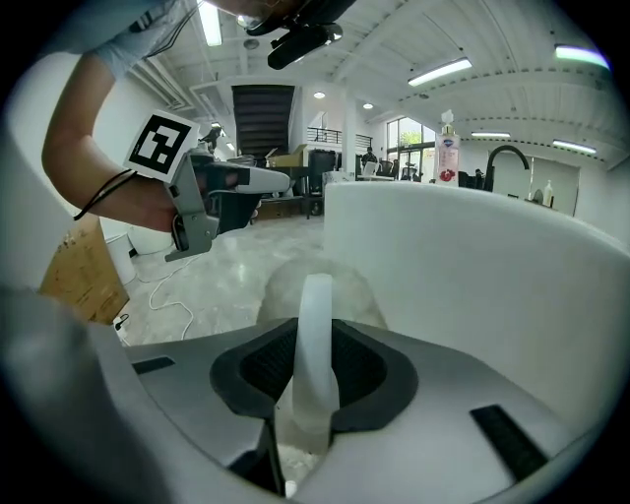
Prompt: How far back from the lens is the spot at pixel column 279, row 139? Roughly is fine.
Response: 3.5 m

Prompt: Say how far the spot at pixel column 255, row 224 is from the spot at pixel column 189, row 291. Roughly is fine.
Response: 1.6 m

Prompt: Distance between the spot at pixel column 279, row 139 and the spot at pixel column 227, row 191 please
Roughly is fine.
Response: 4.5 m

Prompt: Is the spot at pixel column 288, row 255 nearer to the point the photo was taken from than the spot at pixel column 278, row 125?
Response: yes

